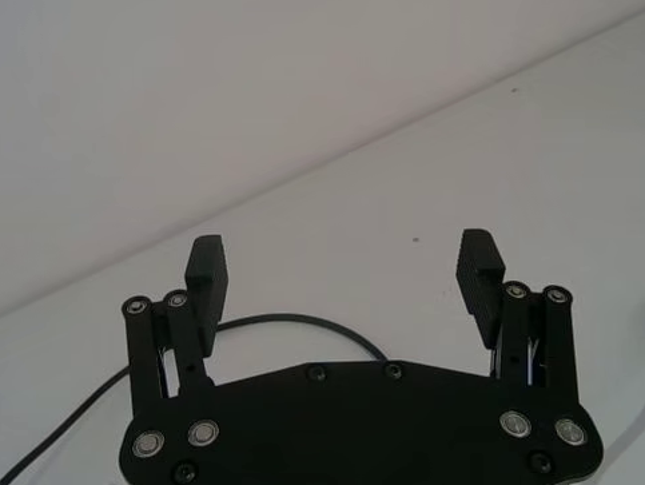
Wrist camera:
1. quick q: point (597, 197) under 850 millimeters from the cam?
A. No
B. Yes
B
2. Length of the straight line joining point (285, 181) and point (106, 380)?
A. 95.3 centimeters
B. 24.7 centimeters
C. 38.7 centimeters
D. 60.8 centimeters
B
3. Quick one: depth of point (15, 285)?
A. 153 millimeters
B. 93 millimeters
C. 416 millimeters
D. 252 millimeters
C
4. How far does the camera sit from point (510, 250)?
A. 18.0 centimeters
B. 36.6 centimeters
B
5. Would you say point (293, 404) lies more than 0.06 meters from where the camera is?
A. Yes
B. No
A
